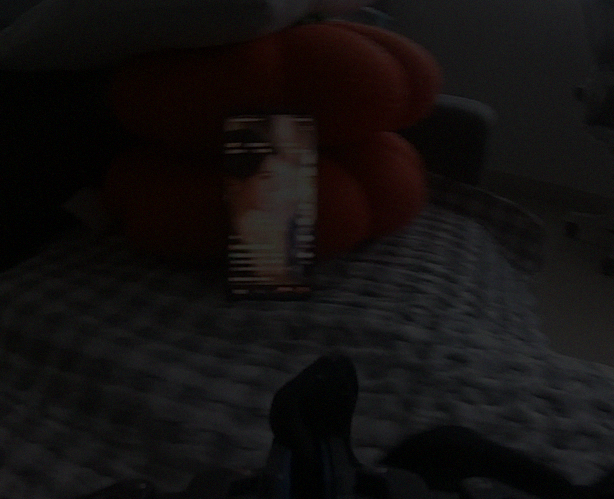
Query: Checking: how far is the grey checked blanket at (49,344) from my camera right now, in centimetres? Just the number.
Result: 32.3
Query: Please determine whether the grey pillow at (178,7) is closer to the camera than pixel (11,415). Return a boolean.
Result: false
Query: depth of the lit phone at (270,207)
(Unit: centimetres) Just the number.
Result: 40.4
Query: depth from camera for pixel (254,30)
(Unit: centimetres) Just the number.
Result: 38.4
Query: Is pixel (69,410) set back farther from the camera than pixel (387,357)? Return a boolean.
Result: false
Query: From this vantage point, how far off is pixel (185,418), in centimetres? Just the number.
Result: 26.5
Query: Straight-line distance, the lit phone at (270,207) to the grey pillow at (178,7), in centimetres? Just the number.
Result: 19.6
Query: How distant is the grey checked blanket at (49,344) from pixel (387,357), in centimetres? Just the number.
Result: 25.0
